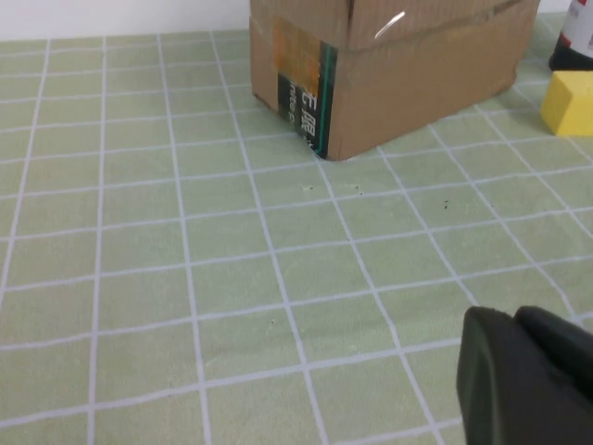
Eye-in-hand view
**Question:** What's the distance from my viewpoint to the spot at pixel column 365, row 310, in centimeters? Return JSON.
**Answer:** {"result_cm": 29.1}

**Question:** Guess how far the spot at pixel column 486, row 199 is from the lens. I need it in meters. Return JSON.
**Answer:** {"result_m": 0.358}

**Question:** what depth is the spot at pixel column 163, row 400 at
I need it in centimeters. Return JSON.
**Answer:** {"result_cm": 25.1}

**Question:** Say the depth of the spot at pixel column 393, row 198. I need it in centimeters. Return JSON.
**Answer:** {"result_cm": 35.9}

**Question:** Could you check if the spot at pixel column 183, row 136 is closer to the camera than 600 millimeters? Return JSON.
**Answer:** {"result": true}

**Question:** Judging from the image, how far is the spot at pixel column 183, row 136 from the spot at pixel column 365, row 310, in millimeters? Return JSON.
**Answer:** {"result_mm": 197}

